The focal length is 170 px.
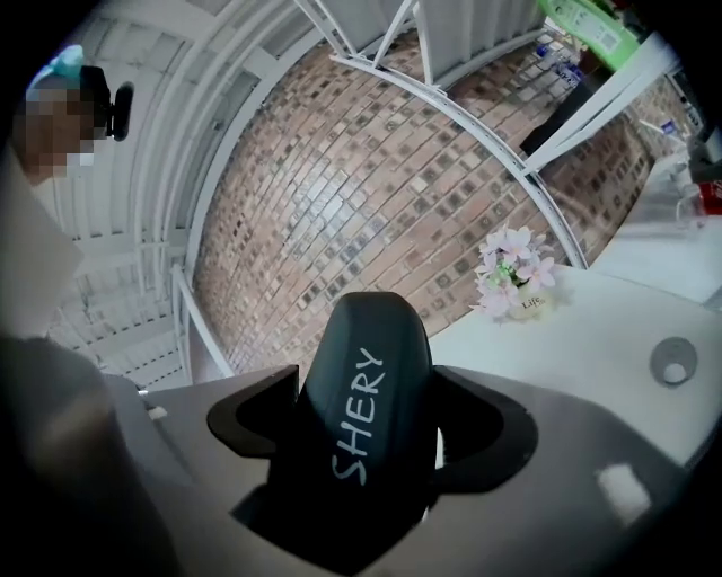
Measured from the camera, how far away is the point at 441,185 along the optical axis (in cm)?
47.5

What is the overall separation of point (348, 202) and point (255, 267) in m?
0.672

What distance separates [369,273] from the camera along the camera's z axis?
63.8 centimetres

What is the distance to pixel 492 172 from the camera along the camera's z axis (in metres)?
0.402

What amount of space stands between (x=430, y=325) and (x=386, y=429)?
582 millimetres

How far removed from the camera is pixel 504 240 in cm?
25.9

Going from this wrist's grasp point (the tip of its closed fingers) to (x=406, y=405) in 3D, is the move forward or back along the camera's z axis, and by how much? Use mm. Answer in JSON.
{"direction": "back", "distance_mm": 34}

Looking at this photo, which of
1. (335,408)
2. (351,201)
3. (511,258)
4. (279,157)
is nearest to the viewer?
(335,408)

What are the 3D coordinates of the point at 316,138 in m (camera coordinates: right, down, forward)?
(-0.198, -0.646, 0.593)

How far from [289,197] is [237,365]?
5.305ft

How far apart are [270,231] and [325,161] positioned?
0.442 meters

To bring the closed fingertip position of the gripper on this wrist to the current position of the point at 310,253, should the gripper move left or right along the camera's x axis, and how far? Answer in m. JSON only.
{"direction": "left", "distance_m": 0.217}

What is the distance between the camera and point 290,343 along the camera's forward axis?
909 millimetres

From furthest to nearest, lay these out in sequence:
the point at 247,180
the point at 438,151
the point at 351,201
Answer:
the point at 247,180 > the point at 351,201 > the point at 438,151

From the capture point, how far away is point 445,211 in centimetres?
49.1

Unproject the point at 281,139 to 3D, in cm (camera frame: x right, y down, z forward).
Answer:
(-40.8, -74.4, 65.7)

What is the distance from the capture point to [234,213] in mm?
893

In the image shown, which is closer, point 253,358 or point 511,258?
point 511,258

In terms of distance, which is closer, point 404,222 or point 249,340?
point 404,222

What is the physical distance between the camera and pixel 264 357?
3.524ft

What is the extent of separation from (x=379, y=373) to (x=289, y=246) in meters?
0.800

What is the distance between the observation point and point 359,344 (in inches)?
3.74

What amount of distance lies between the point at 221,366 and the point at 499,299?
182.9 cm

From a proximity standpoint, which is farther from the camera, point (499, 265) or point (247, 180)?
point (247, 180)

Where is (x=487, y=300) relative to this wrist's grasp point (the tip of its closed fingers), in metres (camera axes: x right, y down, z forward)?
(0.276, -0.020, 0.206)

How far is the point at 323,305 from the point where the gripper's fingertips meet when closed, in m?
0.672

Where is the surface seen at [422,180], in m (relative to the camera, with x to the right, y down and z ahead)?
(0.202, -0.347, 0.495)
